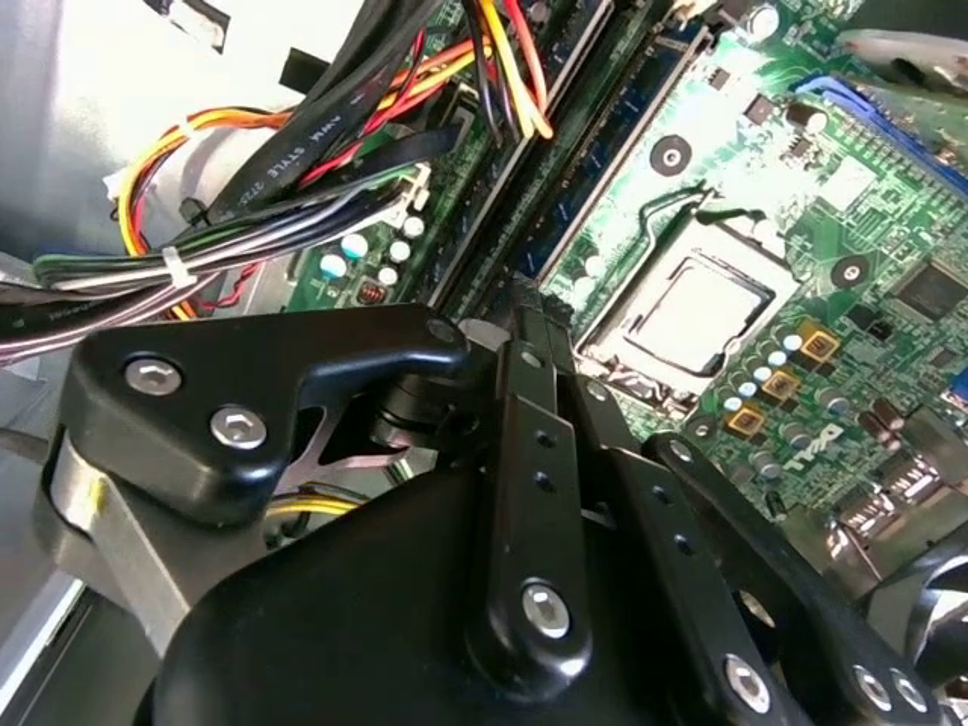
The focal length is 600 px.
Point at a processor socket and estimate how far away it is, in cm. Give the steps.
Pixel: (714, 283)
Opposite edges: (626, 390), (762, 222)
Size in the image = √((762 − 626)² + (390 − 222)²) = 216 px
True size ≈ 6.9 cm
Depth = focal length × true size ÷ size in the image = 600 × 6.9 ÷ 216 = 19.2 cm
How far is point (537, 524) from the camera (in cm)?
7.4
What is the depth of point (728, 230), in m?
0.181
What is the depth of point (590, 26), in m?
0.126
